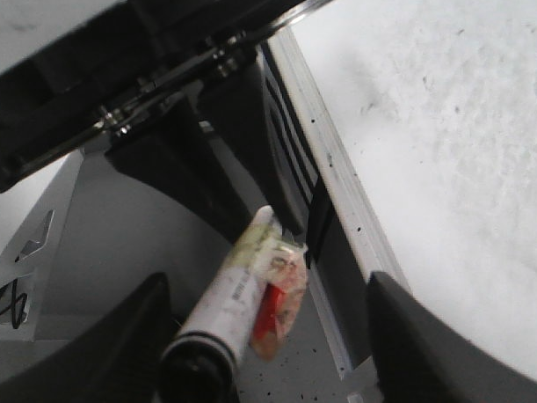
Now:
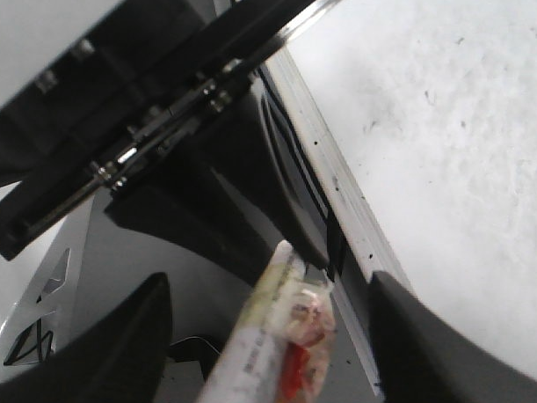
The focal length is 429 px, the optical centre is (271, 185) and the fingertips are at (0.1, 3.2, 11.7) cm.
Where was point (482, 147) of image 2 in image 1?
[473, 131]
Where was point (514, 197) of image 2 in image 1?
[500, 178]
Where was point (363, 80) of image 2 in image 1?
[364, 63]
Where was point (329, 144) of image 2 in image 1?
[326, 123]
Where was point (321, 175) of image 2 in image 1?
[316, 151]
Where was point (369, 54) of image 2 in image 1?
[372, 40]
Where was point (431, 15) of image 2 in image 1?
[435, 7]
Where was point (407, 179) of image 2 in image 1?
[399, 158]
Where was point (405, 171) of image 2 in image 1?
[398, 151]
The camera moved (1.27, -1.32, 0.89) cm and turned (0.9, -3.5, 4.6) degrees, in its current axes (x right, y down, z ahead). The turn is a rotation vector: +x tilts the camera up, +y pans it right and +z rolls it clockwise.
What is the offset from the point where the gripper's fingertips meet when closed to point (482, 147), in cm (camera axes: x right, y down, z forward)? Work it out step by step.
Same point in image 1: (473, 131)
Lens distortion: small
Without the rotation = (473, 131) rotated by (-0.9, 3.5, -4.6) degrees = (501, 119)
Disparity in y = 119 − 147 = -28 px
Pixels from centre = 119 − 185 = -66 px
Depth = (focal length × move down − pixels from centre × move ahead) ÷ disparity = (429 × (-1.32) − (-66) × 0.89) ÷ (-28) = (-566.28 − (-58.74)) ÷ (-28) = -507.54 ÷ (-28) = 18.1 cm
Right of the camera = (x − centre x) × depth ÷ focal length = (482 − 271) × 18.1 ÷ 429 = 8.9 cm
Down from the camera = (y − centre y) × depth ÷ focal length = (147 − 185) × 18.1 ÷ 429 = -1.6 cm
From the fingertips = (right, down, depth) − fingertips = (8.9, -1.6, 18.1) − (0.1, 3.2, 11.7) = (8.8, -4.8, 6.4) cm
If I closed now, would that point be between the fingertips? no
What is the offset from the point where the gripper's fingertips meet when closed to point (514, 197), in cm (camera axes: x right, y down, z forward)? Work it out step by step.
Same point in image 1: (500, 178)
Lens distortion: small
Without the rotation = (500, 178) rotated by (-0.9, 3.5, -4.6) degrees = (534, 165)
Disparity in y = 165 − 197 = -32 px
Pixels from centre = 165 − 185 = -20 px
Depth = (focal length × move down − pixels from centre × move ahead) ÷ disparity = (429 × (-1.32) − (-20) × 0.89) ÷ (-32) = (-566.28 − (-17.8)) ÷ (-32) = -548.48 ÷ (-32) = 17.1 cm
Right of the camera = (x − centre x) × depth ÷ focal length = (514 − 271) × 17.1 ÷ 429 = 9.7 cm
Down from the camera = (y − centre y) × depth ÷ focal length = (197 − 185) × 17.1 ÷ 429 = 0.5 cm
From the fingertips = (right, down, depth) − fingertips = (9.7, 0.5, 17.1) − (0.1, 3.2, 11.7) = (9.6, -2.7, 5.4) cm
If I closed now, would that point be between the fingertips? no
